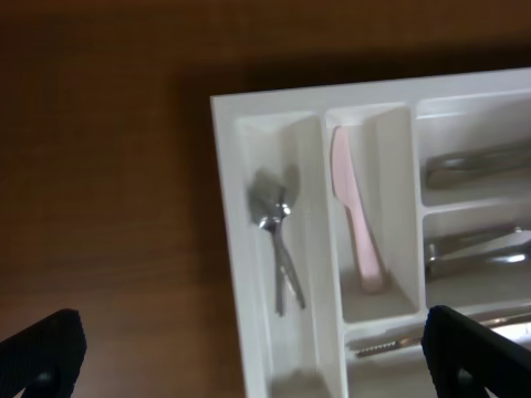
How far ahead along the tool axis is the pink knife at pixel column 342, row 165 from the TCP (centimetres)? Digits only.
Answer:
27.3
What's the left-right separation from the fingertips to the pink knife at pixel column 342, row 165 (centimetres)? Digits only. Use signs: + is left.
Answer:
-8.7
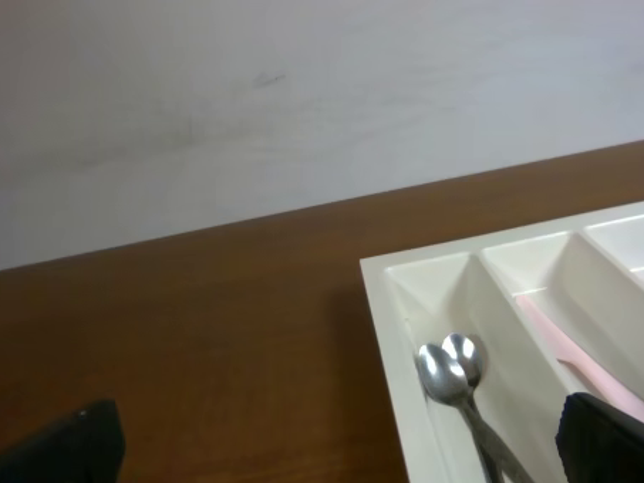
How far ahead along the tool axis is the spoon at pixel column 442, row 374 from the TCP (centimetres)? Digits only.
Answer:
17.0
What's the left-right separation from the fingertips to the spoon at pixel column 442, row 374 (centimetres)? Digits only. Count left as positive.
Answer:
-6.6
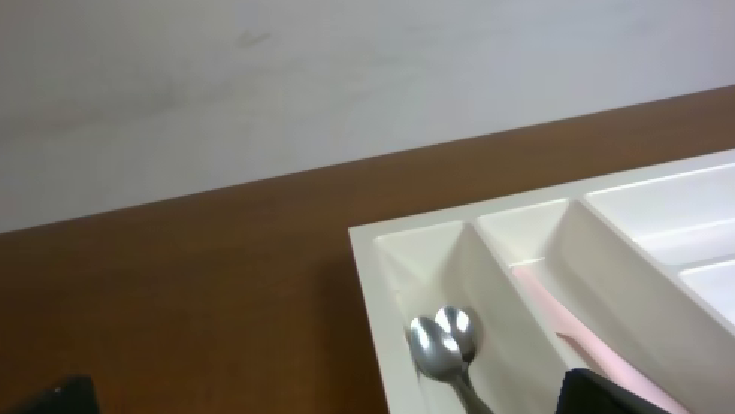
How far ahead along the tool axis is the spoon at pixel column 435, row 348 from the TCP (centimetres)? Digits only.
Answer:
16.9
What's the left-right separation from the fingertips to the spoon at pixel column 435, row 348 (centimetres)? Digits only. Count left as positive.
Answer:
-6.6
